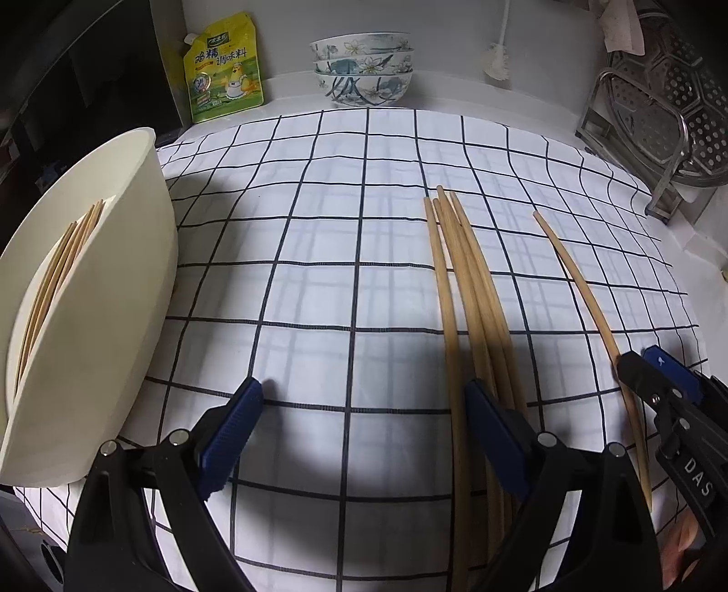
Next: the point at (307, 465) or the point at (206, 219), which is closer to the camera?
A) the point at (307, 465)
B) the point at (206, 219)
A) the point at (307, 465)
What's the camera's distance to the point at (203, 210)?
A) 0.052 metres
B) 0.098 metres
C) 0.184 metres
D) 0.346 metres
C) 0.184 metres
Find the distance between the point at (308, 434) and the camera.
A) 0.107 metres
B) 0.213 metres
A) 0.107 metres
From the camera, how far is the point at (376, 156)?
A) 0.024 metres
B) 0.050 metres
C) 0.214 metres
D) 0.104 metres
C) 0.214 metres
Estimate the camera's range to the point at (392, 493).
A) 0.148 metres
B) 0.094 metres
B) 0.094 metres
